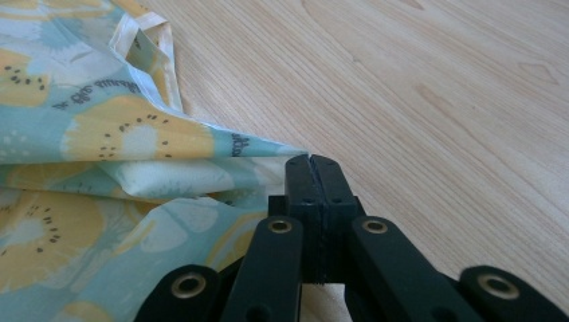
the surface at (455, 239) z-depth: 12cm.
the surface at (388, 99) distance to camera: 15cm.
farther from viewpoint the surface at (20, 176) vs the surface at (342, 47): The surface at (342, 47).
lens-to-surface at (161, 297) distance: 5cm.
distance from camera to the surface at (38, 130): 11cm.
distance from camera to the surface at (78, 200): 11cm.
